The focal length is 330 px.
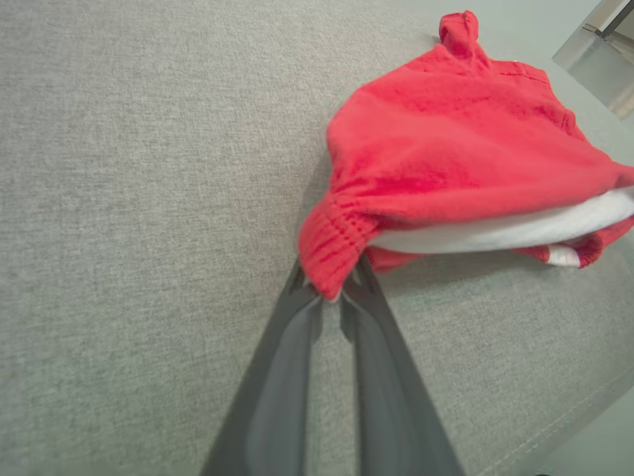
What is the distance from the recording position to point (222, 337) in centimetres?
12.0

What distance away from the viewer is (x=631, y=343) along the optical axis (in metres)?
0.21

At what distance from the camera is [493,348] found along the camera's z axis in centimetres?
16.3

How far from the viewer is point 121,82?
155 millimetres

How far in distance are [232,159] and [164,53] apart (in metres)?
0.08

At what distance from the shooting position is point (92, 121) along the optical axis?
13.9 cm

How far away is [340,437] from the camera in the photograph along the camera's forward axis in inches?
4.80

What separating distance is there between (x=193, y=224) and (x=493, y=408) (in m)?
0.16

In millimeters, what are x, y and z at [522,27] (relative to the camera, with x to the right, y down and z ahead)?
(592, -608, 879)

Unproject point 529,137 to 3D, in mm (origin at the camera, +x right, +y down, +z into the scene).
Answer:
(161, -77, 237)

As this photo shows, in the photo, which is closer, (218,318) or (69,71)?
(218,318)

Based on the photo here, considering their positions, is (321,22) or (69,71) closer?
(69,71)

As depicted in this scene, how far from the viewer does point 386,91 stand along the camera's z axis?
8.27 inches

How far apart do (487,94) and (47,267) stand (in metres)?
0.29

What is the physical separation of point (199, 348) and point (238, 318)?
0.02 meters

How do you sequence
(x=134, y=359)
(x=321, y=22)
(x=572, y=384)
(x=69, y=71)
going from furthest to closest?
(x=321, y=22) > (x=572, y=384) > (x=69, y=71) > (x=134, y=359)

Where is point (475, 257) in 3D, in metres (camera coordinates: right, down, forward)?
(0.089, 0.011, 0.180)

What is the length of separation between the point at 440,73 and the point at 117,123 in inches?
8.31

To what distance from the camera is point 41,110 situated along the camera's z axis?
5.27 inches

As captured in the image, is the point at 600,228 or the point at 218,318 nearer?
the point at 218,318

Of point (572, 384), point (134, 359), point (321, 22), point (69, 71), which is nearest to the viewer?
point (134, 359)

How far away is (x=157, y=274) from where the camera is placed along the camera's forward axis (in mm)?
121

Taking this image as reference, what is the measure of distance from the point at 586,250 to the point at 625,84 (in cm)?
352.1
